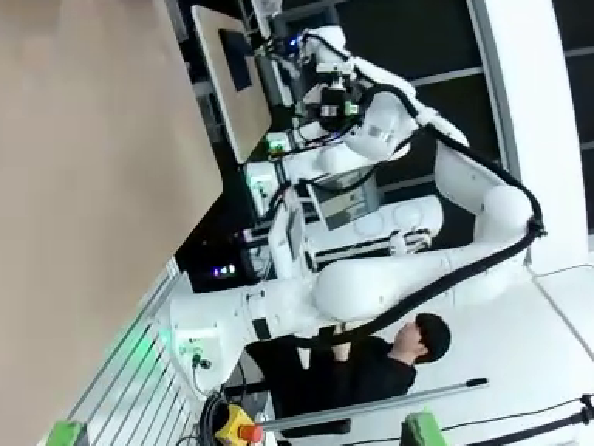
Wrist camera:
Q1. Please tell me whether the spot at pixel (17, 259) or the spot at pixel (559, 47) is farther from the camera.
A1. spot at pixel (559, 47)

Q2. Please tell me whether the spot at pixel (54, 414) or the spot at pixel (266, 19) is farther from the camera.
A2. spot at pixel (266, 19)

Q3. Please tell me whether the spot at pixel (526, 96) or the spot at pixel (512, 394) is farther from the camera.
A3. spot at pixel (526, 96)

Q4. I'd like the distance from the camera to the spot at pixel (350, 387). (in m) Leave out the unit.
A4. 2.43

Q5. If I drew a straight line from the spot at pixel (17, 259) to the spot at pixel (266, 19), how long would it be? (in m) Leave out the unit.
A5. 4.34

